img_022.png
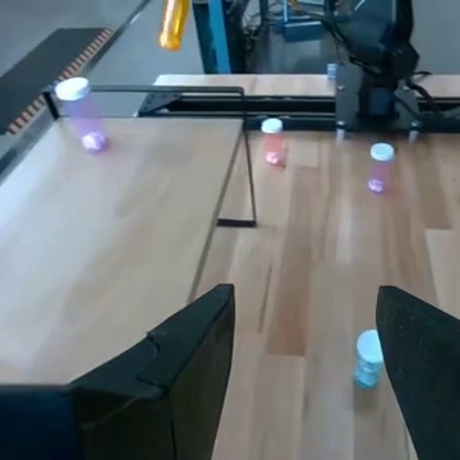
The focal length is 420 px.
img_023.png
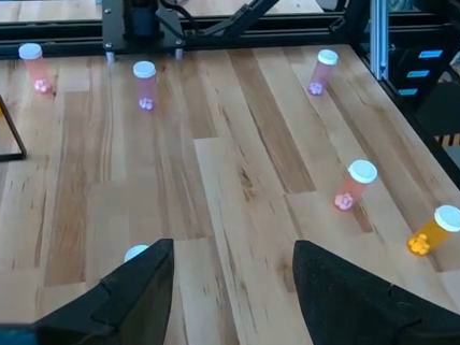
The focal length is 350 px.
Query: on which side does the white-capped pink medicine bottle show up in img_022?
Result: left
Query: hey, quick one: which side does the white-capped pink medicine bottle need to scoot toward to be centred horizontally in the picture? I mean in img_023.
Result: left
